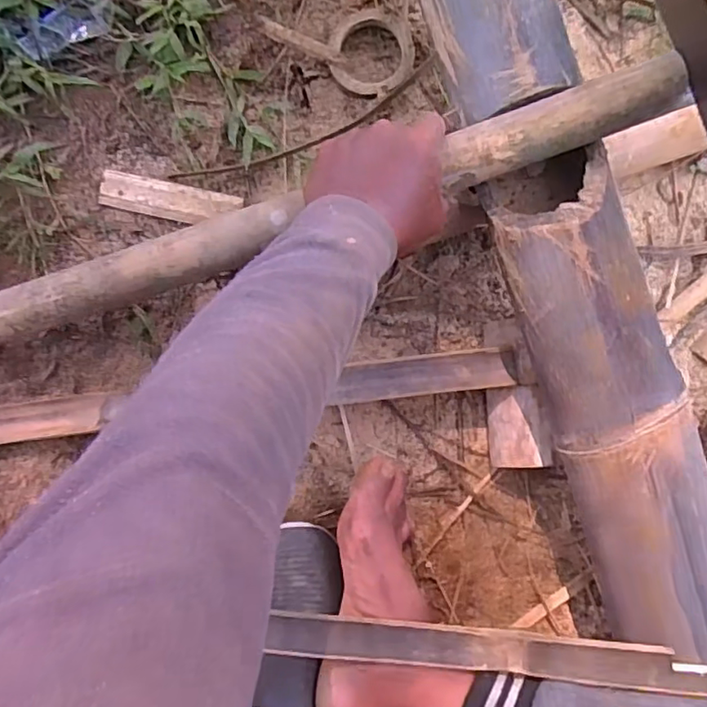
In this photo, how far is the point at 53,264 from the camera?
0.568 metres

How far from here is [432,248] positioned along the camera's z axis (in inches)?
22.22

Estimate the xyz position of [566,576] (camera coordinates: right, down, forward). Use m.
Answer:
(0.194, 0.203, 0.535)

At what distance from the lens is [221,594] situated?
0.614ft

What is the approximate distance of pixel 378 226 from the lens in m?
0.389

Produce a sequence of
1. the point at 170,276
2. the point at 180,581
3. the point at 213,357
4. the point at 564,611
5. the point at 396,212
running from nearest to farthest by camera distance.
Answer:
the point at 180,581, the point at 213,357, the point at 396,212, the point at 170,276, the point at 564,611

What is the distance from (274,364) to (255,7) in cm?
48.1

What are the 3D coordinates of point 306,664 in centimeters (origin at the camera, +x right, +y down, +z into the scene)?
(-3.7, 24.8, 46.9)

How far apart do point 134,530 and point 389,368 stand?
355mm

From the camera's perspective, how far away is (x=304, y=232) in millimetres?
356

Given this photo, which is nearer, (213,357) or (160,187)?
(213,357)

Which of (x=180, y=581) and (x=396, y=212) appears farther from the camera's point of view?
(x=396, y=212)

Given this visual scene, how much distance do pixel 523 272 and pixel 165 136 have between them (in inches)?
14.99

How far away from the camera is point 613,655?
41.5cm

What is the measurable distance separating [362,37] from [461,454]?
0.424 m

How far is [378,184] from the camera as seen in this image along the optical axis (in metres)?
0.415

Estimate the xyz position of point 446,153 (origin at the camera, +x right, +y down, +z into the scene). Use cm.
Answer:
(6.7, -14.4, 42.4)

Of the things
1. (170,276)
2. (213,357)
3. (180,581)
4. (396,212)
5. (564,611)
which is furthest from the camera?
(564,611)

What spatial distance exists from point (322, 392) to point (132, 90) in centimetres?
44.3

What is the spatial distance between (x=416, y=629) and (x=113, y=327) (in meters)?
0.384

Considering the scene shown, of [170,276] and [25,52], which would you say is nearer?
[170,276]

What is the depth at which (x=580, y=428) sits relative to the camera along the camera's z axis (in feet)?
1.413

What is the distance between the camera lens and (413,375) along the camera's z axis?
51.7 centimetres
